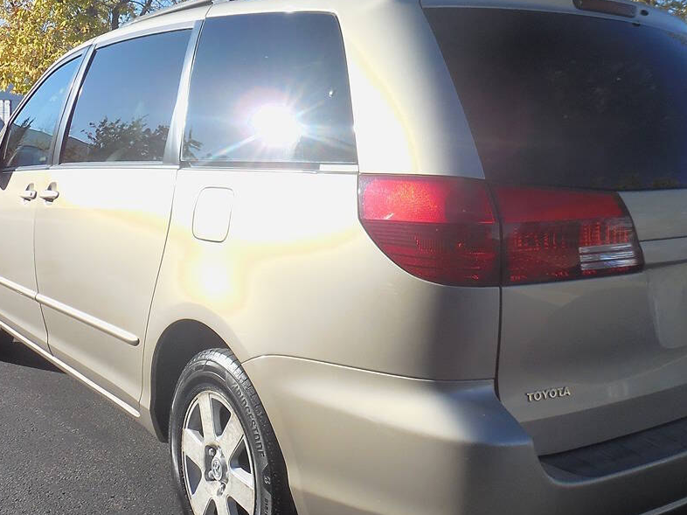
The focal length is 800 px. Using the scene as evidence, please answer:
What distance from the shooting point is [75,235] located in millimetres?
3448

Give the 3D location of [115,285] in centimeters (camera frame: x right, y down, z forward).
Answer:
(-86, 10, 309)

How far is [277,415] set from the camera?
7.36 feet

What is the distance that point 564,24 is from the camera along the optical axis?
7.55ft

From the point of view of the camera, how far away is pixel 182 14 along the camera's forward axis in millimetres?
3229

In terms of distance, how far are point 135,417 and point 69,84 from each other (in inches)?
71.4

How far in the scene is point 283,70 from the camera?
256 centimetres

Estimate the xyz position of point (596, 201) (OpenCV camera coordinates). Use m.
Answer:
(0.63, -0.14, 1.98)

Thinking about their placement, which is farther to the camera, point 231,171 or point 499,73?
point 231,171

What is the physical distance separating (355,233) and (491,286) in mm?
379

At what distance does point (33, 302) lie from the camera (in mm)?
3962

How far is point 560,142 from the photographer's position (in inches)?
80.2

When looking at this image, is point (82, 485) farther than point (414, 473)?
Yes

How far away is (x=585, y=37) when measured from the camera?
2310 millimetres

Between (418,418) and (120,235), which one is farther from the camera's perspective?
(120,235)

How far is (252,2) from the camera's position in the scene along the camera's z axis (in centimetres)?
281

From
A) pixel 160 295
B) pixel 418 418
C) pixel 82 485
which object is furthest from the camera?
pixel 82 485

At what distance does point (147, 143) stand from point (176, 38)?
17.4 inches

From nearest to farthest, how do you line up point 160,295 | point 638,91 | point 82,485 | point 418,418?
point 418,418
point 638,91
point 160,295
point 82,485

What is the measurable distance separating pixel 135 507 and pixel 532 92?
7.17ft

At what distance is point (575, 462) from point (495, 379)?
0.30m

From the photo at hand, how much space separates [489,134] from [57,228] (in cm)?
232

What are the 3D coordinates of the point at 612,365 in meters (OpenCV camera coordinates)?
(0.68, 0.27, 2.04)
